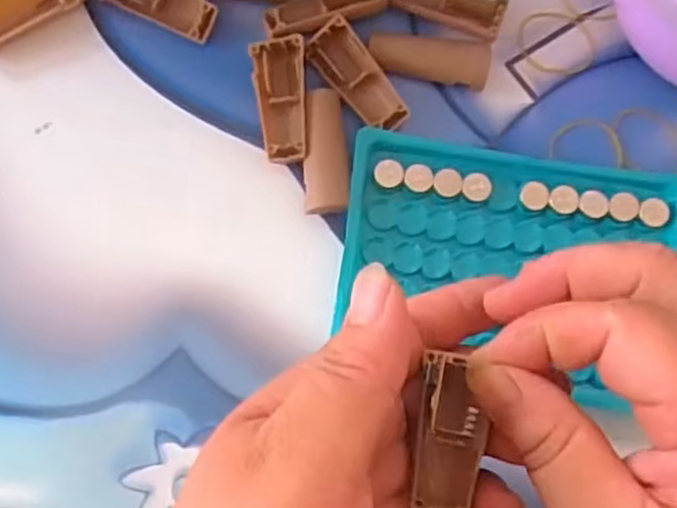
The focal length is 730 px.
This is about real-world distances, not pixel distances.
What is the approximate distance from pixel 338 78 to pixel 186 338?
0.392 feet

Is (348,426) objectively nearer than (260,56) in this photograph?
Yes

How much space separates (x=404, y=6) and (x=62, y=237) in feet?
0.54

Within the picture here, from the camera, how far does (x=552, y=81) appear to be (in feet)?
1.01

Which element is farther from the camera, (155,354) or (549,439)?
(155,354)

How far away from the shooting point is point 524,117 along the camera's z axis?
0.992 ft

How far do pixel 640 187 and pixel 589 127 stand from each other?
0.03m

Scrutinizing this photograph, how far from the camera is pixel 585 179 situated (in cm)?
29.3

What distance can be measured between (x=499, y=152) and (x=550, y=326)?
0.12m

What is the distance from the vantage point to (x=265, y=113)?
0.952 ft

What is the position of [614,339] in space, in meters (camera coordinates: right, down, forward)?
(0.068, 0.021, 0.183)

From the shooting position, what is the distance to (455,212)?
11.33 inches

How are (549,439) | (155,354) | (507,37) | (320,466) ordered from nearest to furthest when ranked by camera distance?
(320,466)
(549,439)
(155,354)
(507,37)

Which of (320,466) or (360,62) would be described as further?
(360,62)

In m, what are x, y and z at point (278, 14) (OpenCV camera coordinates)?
(-0.025, -0.098, 0.298)

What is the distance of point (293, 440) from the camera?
167 millimetres

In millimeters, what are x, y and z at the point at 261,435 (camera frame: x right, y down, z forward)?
(-18, 42, 169)

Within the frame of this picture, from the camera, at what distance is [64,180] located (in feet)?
0.93

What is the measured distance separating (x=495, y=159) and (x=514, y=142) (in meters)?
0.01

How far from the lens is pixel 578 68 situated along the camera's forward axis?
0.31 meters

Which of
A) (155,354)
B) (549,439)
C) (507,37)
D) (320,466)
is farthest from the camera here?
(507,37)

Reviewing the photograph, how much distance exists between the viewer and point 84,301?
27.4 cm

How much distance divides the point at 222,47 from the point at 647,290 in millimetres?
190
